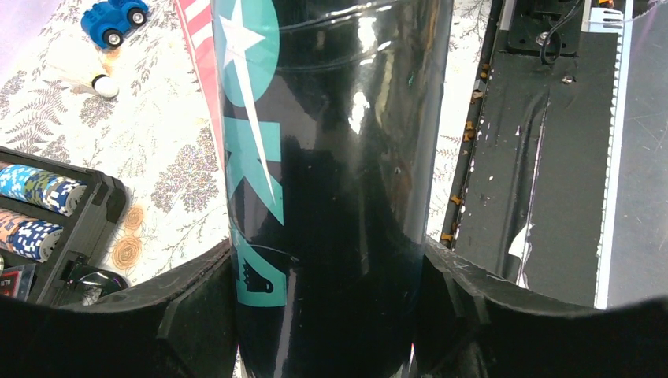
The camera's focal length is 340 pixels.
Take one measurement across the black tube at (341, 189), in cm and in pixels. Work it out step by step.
Real size ~ 5.2 cm
Edges: (227, 189), (429, 189)
Size in pixels = 429 - 227 = 202 px
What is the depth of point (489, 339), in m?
0.063
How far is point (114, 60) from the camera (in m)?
0.507
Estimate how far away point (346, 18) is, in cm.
6.8
